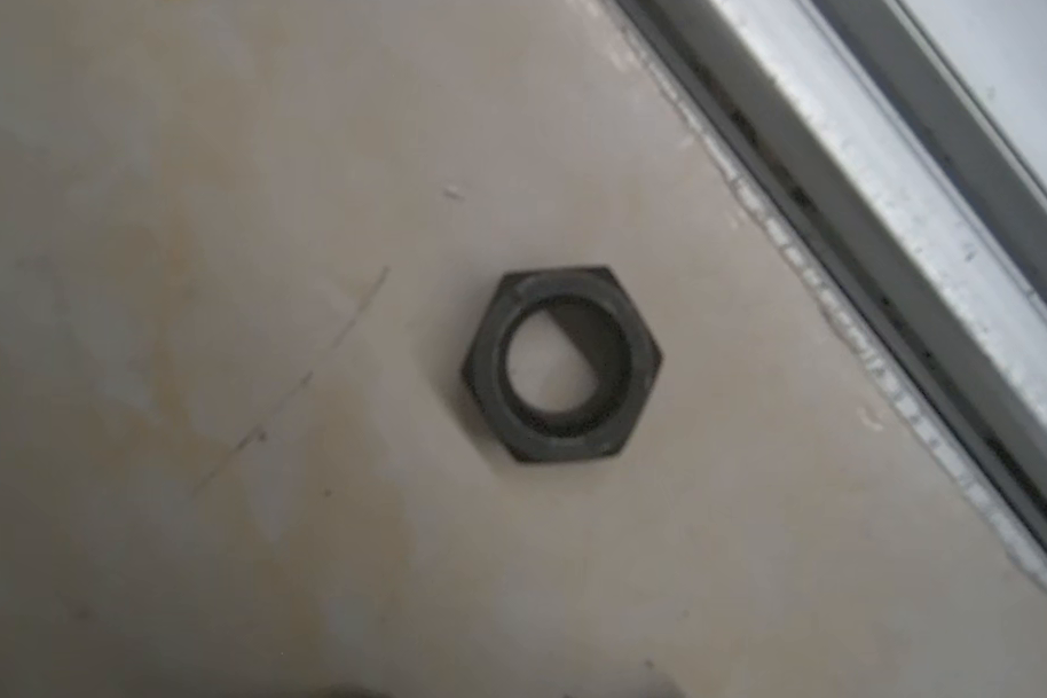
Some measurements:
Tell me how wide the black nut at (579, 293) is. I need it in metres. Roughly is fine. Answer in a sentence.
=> The black nut at (579, 293) measures 0.02 m across.
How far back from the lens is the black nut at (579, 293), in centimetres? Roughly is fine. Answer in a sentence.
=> The black nut at (579, 293) has a depth from the camera of 8 cm.
